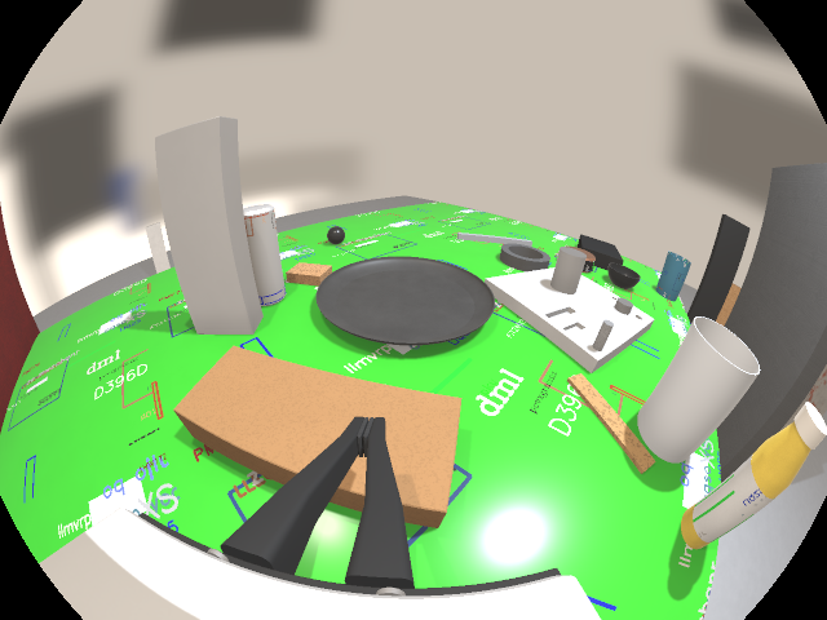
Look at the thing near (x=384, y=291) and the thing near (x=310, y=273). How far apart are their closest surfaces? 1.5 cm.
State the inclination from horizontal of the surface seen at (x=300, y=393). 0°.
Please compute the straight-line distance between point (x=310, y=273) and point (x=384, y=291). 12.1 cm.
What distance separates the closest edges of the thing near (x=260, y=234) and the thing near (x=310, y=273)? 2.7 cm.
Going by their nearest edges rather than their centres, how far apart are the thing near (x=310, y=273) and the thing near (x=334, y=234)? 13.5 cm.
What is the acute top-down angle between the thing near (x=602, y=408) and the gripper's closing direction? 75°.
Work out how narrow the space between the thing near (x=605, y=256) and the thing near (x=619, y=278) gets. 3.7 cm.
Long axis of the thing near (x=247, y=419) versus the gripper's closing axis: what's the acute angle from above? 12°.
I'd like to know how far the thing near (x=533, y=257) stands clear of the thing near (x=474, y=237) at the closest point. 6.9 cm.
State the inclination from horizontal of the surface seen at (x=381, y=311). 0°.
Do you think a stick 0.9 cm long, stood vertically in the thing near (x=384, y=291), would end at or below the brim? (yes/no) Yes.
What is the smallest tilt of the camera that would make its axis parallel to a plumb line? 59°.
